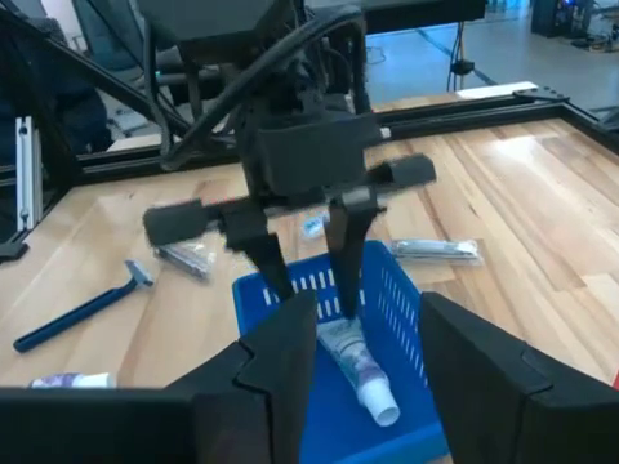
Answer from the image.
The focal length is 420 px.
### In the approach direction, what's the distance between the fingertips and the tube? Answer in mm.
118 millimeters

